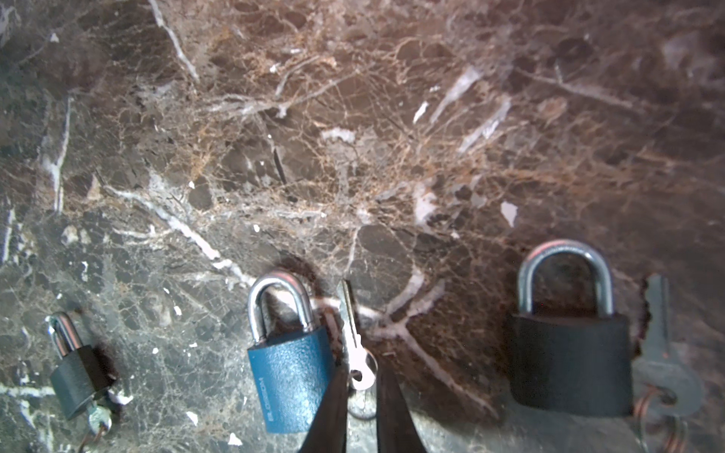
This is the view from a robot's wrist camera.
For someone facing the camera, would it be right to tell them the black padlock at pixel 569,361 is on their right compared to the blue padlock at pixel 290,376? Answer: No
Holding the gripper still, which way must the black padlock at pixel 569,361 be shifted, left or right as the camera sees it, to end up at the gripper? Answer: Left
